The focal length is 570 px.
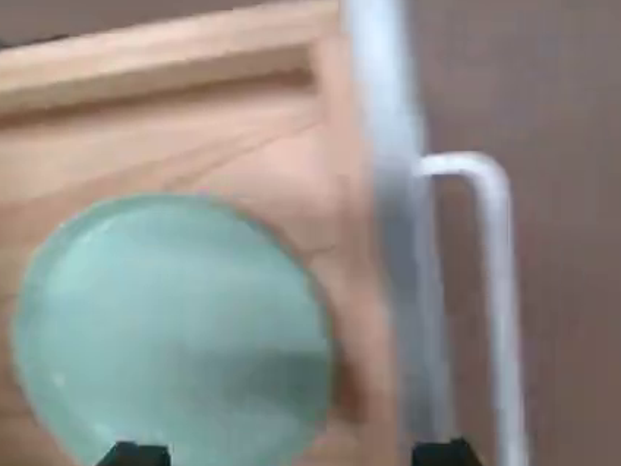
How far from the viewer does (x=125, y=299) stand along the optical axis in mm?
322

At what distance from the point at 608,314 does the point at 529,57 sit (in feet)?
0.740

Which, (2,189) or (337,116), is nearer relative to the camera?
(337,116)

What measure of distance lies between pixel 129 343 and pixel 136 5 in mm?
295

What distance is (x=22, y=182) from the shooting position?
32.9cm

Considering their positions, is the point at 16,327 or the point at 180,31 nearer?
the point at 180,31

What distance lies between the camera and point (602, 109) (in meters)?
0.445

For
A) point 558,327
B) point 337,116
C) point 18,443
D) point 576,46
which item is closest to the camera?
point 337,116

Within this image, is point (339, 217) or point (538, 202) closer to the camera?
point (339, 217)

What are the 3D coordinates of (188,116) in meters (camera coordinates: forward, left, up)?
(0.310, 0.065, 0.062)

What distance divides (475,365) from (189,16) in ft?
1.262

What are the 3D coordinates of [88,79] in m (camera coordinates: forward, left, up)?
(0.237, 0.090, 0.062)

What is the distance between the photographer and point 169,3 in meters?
0.476

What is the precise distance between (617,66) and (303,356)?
0.336 m

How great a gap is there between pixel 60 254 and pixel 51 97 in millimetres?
93

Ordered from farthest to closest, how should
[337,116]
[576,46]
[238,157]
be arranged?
1. [576,46]
2. [238,157]
3. [337,116]

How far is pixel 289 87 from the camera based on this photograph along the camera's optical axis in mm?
302

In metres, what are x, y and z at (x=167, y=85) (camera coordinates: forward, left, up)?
(0.281, 0.068, 0.070)

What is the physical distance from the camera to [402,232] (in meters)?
0.179

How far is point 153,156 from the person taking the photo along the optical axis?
316 mm

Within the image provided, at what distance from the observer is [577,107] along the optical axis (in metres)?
0.448

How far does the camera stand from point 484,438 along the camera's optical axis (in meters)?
0.511

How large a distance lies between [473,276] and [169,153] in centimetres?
28.7
